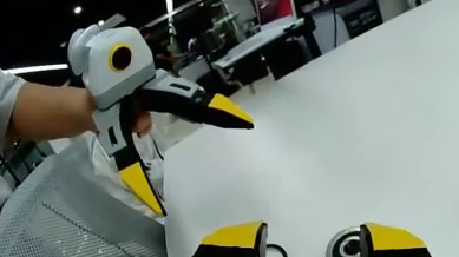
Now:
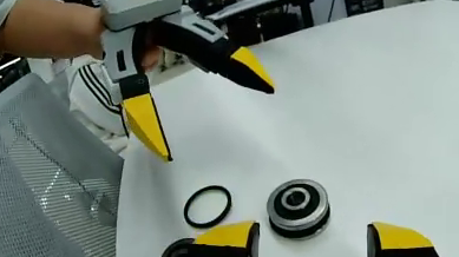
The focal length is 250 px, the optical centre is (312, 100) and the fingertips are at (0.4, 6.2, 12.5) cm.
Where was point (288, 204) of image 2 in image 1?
[346, 254]
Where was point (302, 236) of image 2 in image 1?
out of view
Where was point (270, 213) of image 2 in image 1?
out of view
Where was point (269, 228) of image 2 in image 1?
out of view
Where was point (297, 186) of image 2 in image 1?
[352, 235]
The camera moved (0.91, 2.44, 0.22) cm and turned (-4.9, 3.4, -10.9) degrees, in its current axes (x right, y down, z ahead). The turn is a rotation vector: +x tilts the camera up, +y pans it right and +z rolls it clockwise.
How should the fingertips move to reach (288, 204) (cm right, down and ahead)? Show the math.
In image 1: (346, 254)
Lens distortion: too large to triangulate
Depth ≈ 15.2 cm
Right of the camera ≈ -1.6 cm
Down from the camera ≈ 6.7 cm
From the fingertips = (right, down, depth) - fingertips = (-1.6, 6.7, 15.2) - (0.4, 6.2, 12.5) = (-2.0, 0.5, 2.7) cm
Would closing now pinch that exact spot? no
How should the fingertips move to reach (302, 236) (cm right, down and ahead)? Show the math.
In image 1: out of view, so can't triangulate
Depth ≈ 14.5 cm
Right of the camera ≈ -0.7 cm
Down from the camera ≈ 8.8 cm
From the fingertips = (right, down, depth) - fingertips = (-0.7, 8.8, 14.5) - (0.4, 6.2, 12.5) = (-1.1, 2.6, 2.0) cm
Would closing now pinch that exact spot? no
